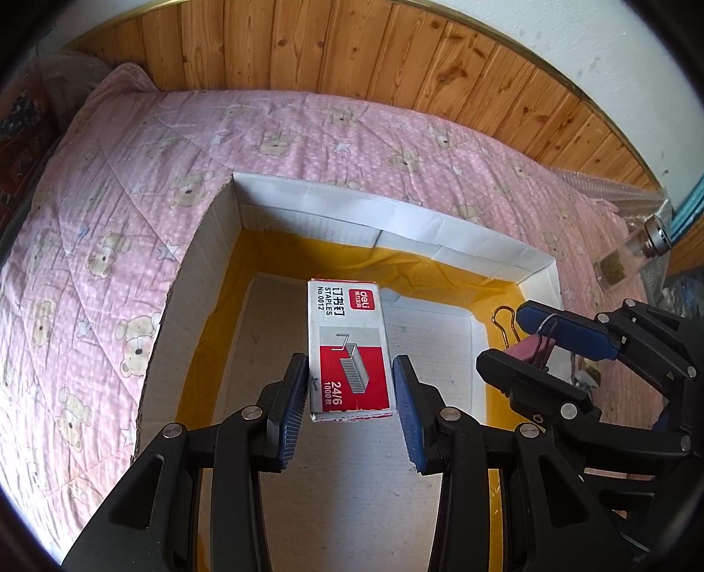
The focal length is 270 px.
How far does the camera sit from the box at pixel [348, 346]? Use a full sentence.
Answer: Measured from the camera, the box at pixel [348, 346] is 12.0 centimeters away.
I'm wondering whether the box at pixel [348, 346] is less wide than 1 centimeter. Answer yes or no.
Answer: no
